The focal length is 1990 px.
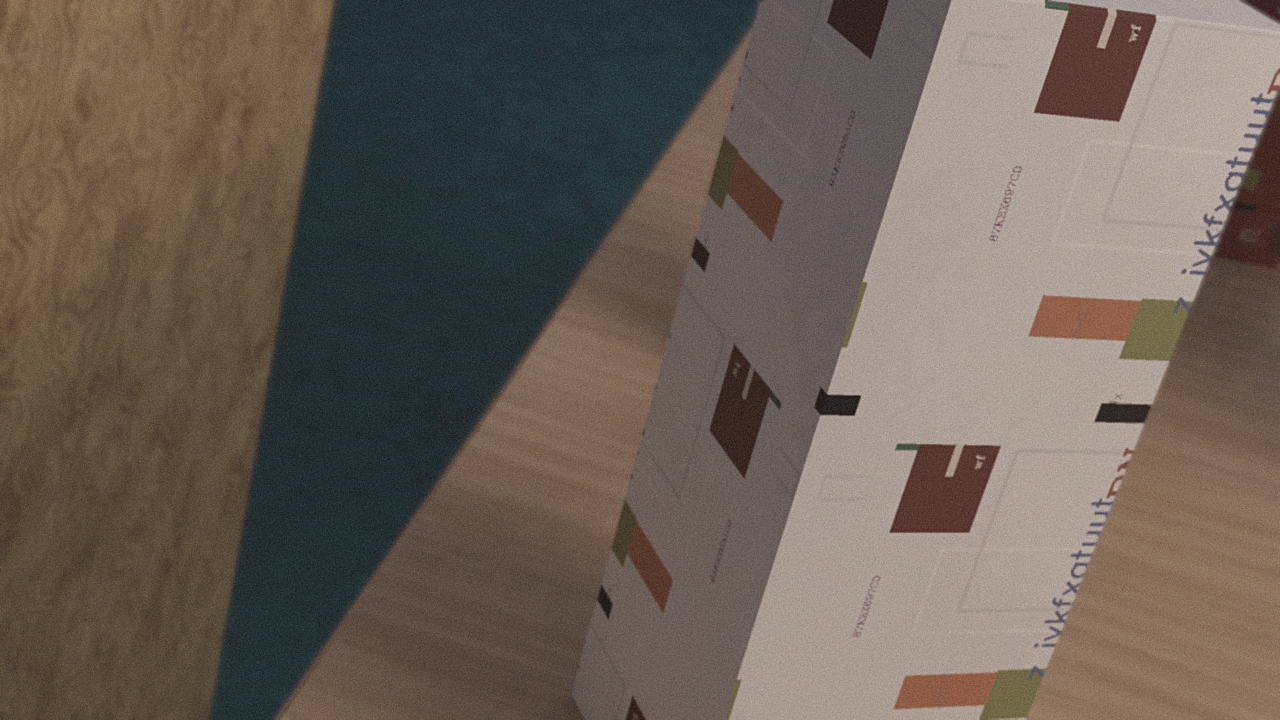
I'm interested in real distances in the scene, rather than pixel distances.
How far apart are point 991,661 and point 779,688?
49 mm

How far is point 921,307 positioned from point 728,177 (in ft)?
0.198

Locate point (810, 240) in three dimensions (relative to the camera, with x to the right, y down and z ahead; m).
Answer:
(0.032, -0.022, 0.373)

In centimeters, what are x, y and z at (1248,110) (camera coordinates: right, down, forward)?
(11.2, -4.6, 36.7)

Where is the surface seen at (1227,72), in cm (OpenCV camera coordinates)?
(10.7, -5.2, 36.1)

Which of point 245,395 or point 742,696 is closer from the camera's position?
point 742,696

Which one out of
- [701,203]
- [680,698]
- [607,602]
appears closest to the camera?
[680,698]

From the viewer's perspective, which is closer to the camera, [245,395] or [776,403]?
[776,403]

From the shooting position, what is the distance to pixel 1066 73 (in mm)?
349

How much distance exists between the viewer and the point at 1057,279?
0.372 metres

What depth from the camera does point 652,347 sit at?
649 mm

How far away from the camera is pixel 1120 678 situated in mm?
536

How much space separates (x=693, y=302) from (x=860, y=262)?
0.223 ft

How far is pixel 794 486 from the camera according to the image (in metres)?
0.376

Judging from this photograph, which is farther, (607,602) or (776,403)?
(607,602)

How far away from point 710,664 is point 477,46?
10.320 ft

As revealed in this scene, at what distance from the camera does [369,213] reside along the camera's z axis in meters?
2.738

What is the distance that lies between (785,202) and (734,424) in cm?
4.7

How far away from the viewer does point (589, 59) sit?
3.559 metres

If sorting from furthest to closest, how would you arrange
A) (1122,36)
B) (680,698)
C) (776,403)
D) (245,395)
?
(245,395)
(680,698)
(776,403)
(1122,36)

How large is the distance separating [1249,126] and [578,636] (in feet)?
0.692

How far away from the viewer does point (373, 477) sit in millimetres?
2130

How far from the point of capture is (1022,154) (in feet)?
1.161
